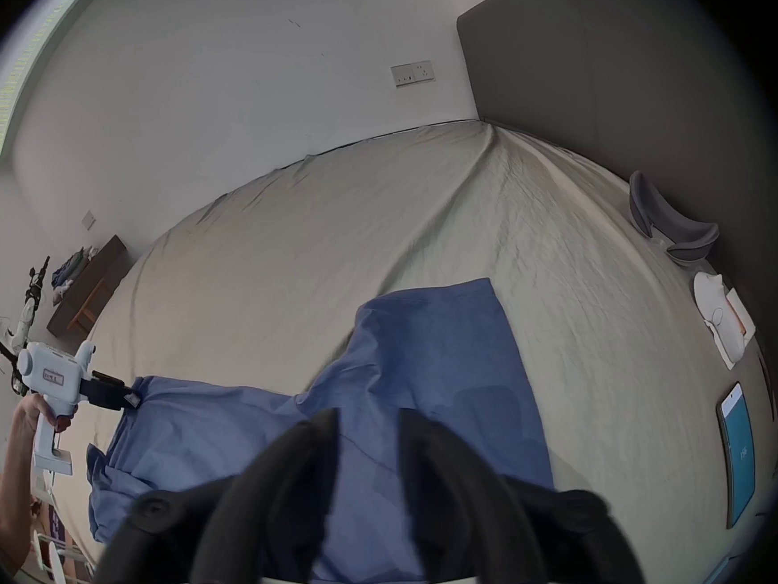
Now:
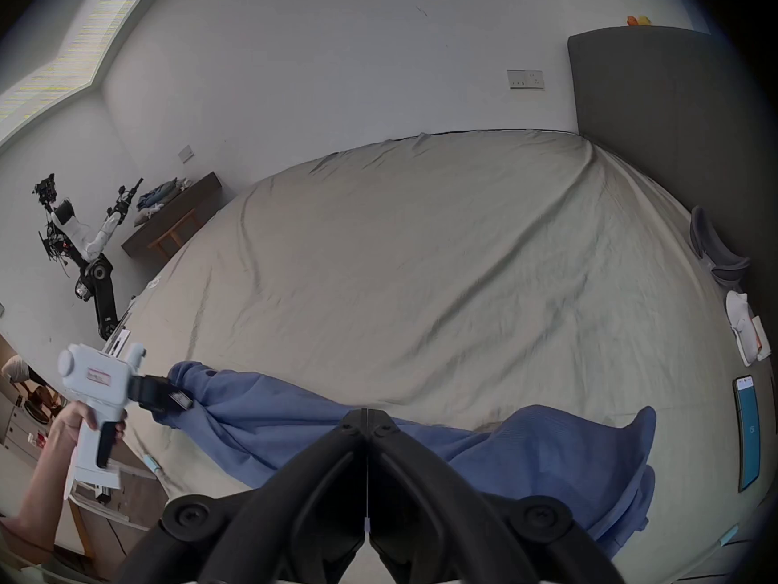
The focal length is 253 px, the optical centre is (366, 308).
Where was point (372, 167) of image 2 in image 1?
[249, 208]
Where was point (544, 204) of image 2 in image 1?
[424, 218]
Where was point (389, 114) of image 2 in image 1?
[271, 141]
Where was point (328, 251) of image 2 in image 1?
[185, 336]
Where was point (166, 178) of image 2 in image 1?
[73, 250]
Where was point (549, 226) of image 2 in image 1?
[429, 250]
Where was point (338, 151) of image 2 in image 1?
[227, 192]
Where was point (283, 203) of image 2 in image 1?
[167, 268]
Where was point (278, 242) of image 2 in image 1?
[152, 324]
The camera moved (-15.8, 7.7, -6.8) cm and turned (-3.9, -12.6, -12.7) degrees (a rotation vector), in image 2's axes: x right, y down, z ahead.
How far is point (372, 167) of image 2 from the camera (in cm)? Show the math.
Same point in image 1: (249, 208)
Lens distortion: too large to triangulate
Estimated depth ≈ 84.4 cm
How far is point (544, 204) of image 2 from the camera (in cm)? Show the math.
Same point in image 1: (424, 218)
Lens distortion: too large to triangulate
Estimated depth ≈ 40.4 cm
